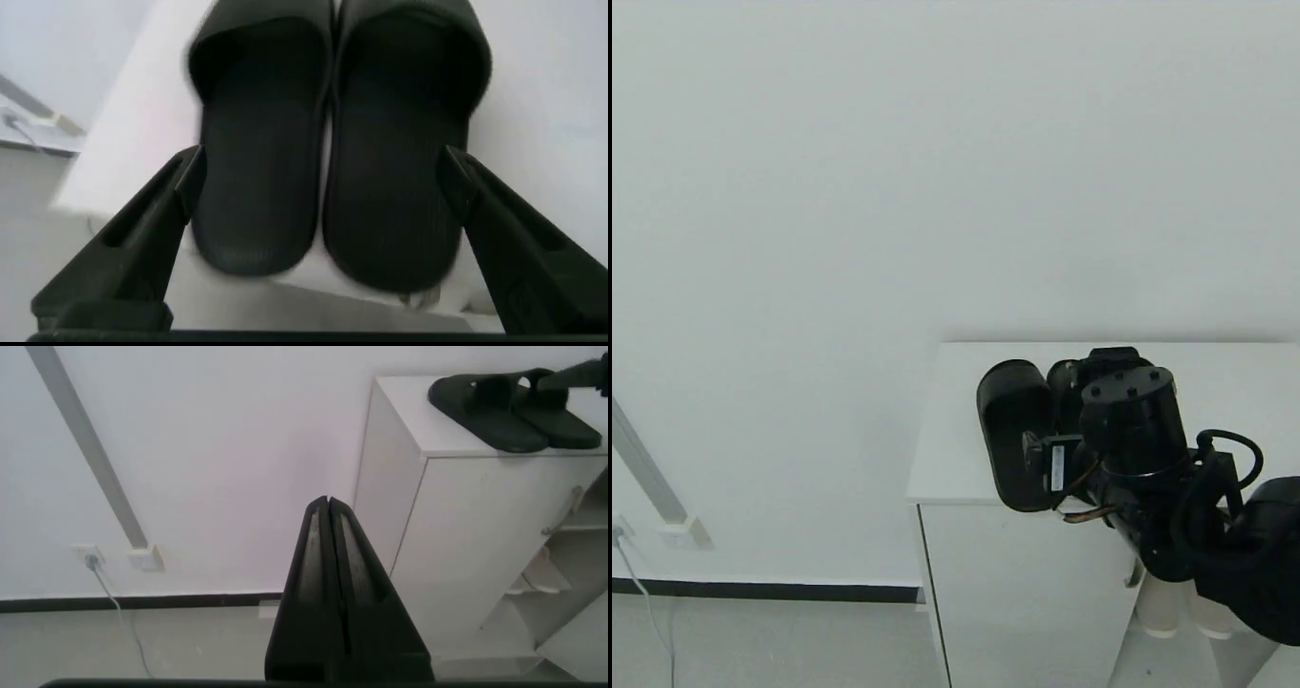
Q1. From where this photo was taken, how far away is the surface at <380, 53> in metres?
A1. I'd say 0.210 m.

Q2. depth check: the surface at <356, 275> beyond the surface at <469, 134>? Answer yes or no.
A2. No

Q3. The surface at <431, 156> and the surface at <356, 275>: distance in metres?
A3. roughly 0.091 m

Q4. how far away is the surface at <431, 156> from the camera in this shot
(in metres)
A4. 0.203 m, roughly.

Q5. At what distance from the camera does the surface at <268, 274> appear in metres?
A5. About 0.193 m.

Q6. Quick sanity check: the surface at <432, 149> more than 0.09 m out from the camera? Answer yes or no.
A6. Yes

